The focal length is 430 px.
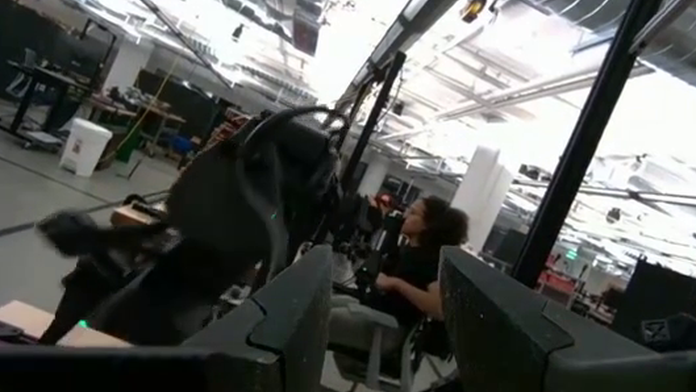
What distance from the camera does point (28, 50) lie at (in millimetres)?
4922

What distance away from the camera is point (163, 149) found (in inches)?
208.28

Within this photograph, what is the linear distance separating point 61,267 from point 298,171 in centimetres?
304.5

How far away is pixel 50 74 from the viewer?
489.8cm

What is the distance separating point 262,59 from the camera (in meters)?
5.287

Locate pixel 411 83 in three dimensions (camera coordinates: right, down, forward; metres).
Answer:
(0.765, -1.365, 5.143)

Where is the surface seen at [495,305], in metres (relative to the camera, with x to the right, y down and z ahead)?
(0.026, 0.019, 0.074)

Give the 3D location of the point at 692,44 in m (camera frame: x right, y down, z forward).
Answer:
(2.089, -0.921, 2.519)

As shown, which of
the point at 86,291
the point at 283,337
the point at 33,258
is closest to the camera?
the point at 283,337

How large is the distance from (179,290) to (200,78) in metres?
5.553

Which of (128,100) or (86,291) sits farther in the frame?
(128,100)

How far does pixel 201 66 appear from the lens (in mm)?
5331

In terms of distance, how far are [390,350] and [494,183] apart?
10.558 ft

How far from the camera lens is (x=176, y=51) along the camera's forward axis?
529.1 cm

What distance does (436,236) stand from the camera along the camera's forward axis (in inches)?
76.38

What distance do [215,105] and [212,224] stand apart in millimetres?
5433

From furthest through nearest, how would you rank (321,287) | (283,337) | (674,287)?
(674,287)
(321,287)
(283,337)

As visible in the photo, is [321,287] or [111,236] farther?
[111,236]

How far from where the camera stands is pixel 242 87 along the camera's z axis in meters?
5.409

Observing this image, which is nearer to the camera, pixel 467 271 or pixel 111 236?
pixel 467 271

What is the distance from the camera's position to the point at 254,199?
0.915 ft

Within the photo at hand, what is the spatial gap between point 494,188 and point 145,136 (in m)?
4.234

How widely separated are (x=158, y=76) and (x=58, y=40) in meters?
1.142
